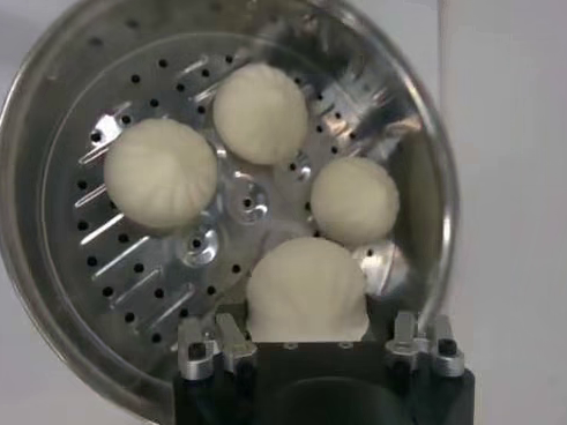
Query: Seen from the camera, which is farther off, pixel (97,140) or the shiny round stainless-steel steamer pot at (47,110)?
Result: pixel (97,140)
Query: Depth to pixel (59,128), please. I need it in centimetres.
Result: 25.3 cm
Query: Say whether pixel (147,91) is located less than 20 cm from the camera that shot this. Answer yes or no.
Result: no
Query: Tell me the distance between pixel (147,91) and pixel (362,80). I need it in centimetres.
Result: 17.2 cm
